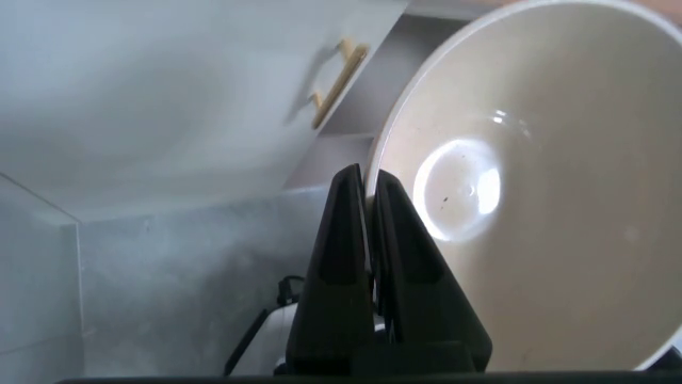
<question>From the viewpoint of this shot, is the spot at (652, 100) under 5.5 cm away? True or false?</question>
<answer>false</answer>
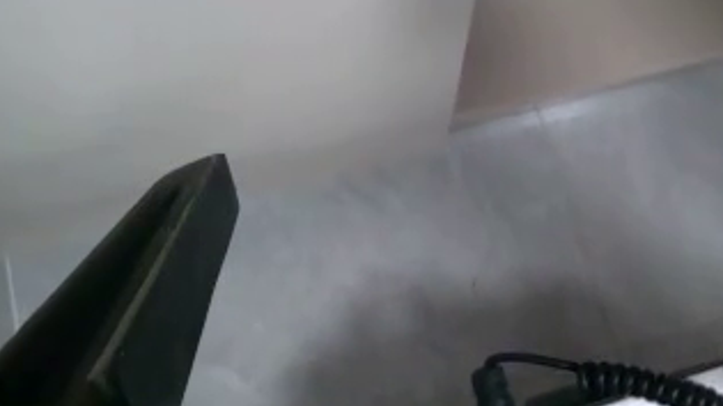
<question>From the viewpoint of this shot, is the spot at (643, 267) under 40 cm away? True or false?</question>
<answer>false</answer>
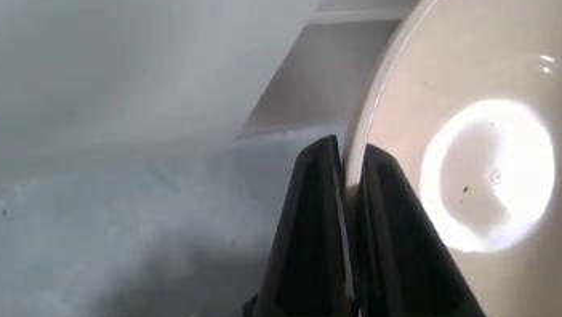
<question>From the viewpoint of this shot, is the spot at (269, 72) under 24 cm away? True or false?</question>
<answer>false</answer>
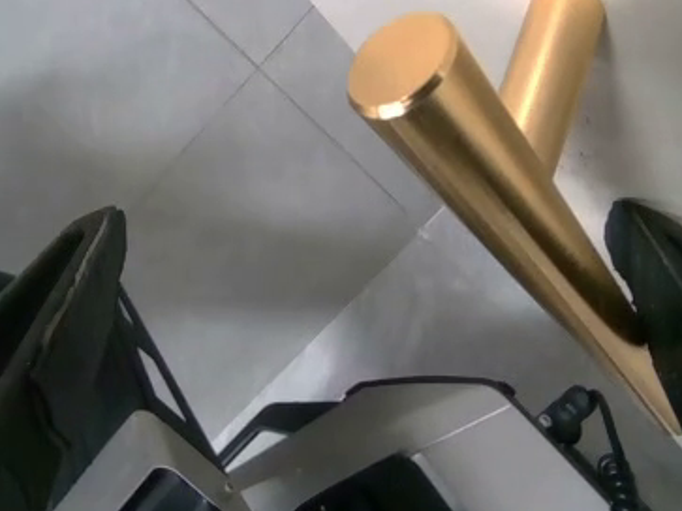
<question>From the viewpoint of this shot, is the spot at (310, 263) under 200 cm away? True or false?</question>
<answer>true</answer>
